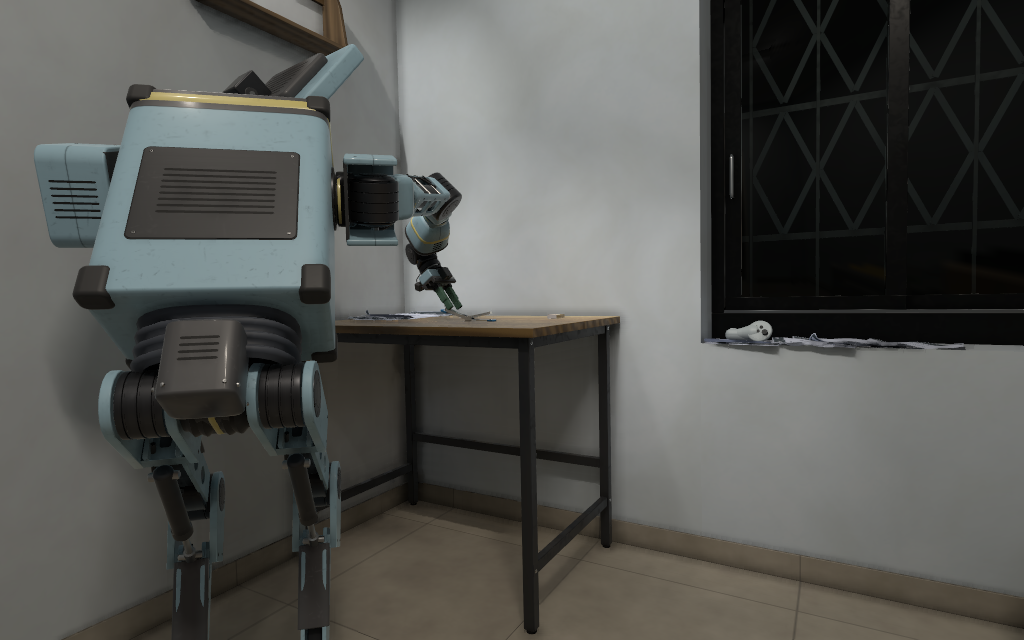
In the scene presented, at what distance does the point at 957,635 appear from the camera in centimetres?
133.0

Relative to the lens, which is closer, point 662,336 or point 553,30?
point 662,336

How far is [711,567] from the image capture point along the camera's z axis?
1.679m

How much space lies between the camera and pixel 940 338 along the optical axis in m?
1.541

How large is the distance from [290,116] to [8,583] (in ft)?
3.760

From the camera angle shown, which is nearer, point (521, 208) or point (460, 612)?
point (460, 612)

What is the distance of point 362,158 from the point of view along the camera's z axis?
43.16 inches

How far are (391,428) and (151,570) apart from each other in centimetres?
91.7

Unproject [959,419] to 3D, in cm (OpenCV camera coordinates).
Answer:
(111.3, 24.7, 139.6)

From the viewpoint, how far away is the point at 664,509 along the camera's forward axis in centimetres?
178.0

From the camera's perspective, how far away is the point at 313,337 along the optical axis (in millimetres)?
979

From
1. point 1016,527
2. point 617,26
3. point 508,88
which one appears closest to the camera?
point 1016,527

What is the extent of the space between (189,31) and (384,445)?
4.827ft

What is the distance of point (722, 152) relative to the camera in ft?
5.891

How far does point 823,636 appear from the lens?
4.386 ft

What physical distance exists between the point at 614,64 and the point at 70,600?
2034 mm

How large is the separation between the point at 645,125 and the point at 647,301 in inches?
21.54

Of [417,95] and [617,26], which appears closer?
[617,26]

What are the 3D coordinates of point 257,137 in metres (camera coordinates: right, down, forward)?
(-0.453, -0.325, 0.999)

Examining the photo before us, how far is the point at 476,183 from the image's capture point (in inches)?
81.36

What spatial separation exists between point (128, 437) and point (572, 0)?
176.5 centimetres

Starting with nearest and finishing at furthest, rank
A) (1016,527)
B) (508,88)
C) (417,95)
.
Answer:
(1016,527) < (508,88) < (417,95)

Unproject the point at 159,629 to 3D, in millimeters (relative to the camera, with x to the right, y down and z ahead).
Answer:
(-893, 784, 1422)
